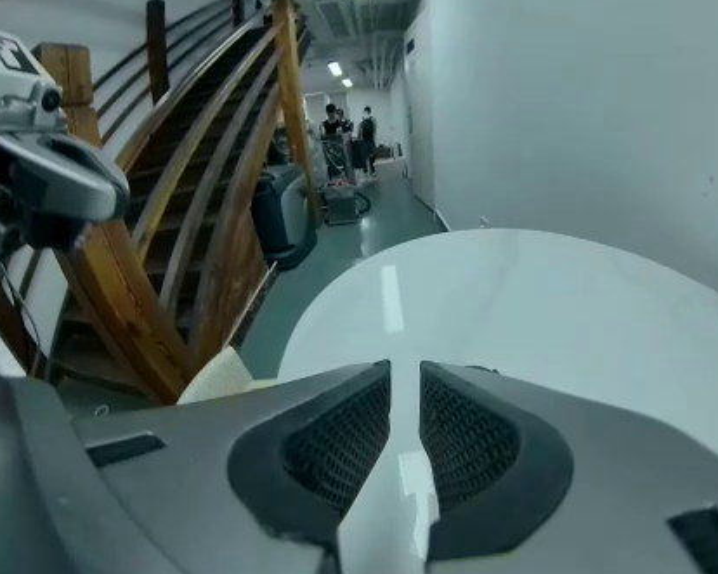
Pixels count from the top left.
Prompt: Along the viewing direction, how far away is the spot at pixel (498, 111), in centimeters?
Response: About 83.6 centimeters from the camera.

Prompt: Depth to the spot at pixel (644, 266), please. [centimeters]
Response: Its depth is about 27.7 centimeters.

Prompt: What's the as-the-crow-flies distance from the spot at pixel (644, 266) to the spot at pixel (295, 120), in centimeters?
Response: Somewhere around 254.5 centimeters.

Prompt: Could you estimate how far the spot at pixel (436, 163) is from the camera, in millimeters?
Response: Depth: 2068 millimeters.

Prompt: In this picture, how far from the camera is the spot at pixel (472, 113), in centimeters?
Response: 110.6 centimeters, roughly.

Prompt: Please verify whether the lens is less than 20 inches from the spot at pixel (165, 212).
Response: nope

